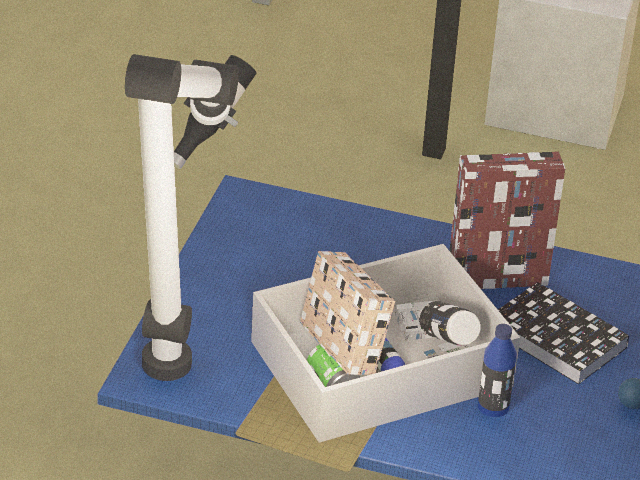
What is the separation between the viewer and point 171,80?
130.24 inches

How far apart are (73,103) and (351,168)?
801 millimetres

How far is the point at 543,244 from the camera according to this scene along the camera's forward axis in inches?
158.59

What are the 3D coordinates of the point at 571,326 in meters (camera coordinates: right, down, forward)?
(0.480, 0.165, 3.948)

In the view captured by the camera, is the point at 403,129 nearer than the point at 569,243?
No

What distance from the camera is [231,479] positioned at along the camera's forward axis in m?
4.543

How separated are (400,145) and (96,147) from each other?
32.14 inches

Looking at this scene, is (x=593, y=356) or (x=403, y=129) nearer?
(x=593, y=356)

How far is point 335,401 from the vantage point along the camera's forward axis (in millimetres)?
3660

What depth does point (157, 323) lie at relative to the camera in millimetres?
3750

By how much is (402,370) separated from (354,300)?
15.1cm

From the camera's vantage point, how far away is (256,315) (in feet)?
12.650

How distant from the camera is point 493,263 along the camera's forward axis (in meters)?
4.040

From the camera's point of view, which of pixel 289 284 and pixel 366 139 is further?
pixel 366 139

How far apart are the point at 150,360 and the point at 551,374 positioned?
75.0 cm

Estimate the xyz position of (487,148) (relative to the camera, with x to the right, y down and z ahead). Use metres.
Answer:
(0.453, -0.248, 5.602)

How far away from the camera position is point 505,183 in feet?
12.872
